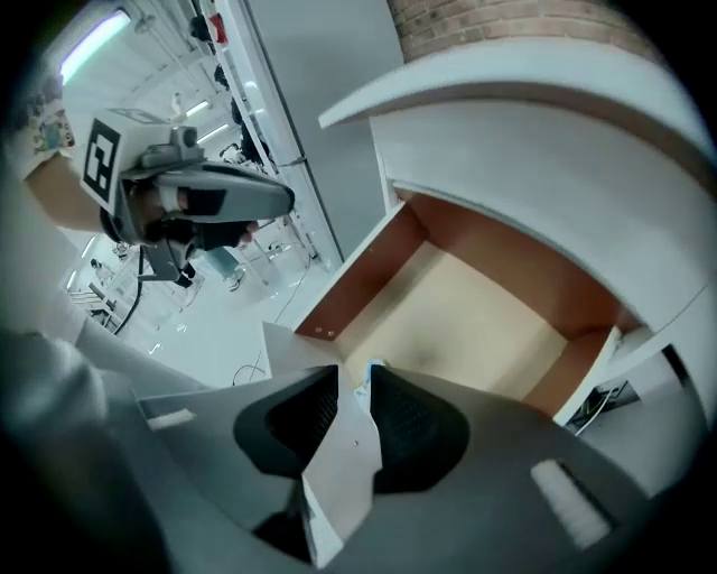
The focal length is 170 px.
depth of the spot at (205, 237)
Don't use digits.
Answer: thirteen centimetres
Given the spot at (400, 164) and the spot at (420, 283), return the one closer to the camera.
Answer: the spot at (400, 164)
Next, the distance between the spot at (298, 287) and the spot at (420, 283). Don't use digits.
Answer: one hundred ten centimetres
